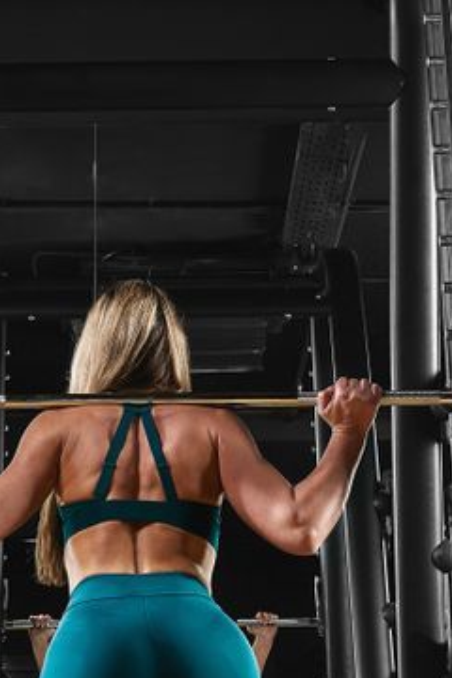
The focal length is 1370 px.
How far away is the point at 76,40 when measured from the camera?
15.1 feet

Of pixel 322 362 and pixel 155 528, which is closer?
pixel 155 528

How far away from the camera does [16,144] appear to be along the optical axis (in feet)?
17.1

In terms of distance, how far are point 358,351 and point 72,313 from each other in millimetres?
1082

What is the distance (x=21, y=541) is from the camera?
6391 millimetres

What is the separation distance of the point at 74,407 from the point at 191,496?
263 millimetres

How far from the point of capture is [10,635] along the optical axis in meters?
5.36

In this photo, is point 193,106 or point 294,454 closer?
point 193,106

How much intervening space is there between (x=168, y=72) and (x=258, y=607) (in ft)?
10.7

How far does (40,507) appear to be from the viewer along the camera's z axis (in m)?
2.56

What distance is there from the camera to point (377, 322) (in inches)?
268

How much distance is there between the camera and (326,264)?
17.6ft

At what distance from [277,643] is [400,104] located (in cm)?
292

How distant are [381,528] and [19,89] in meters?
2.20

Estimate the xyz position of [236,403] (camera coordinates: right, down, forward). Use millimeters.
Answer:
(19, 119, 2519)

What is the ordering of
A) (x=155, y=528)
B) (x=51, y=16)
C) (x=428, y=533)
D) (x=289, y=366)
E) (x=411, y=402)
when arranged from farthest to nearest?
(x=289, y=366) > (x=51, y=16) > (x=428, y=533) > (x=411, y=402) > (x=155, y=528)

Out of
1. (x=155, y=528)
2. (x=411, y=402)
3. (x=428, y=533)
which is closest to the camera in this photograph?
(x=155, y=528)

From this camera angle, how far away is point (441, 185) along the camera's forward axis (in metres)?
3.30

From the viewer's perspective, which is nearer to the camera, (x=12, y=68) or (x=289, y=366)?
(x=12, y=68)

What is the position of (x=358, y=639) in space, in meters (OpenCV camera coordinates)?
(0.45, 1.01, 4.58)

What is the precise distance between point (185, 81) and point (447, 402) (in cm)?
130

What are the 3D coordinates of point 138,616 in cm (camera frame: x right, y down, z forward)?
(-14, 44, 217)

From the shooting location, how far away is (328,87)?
3.65m
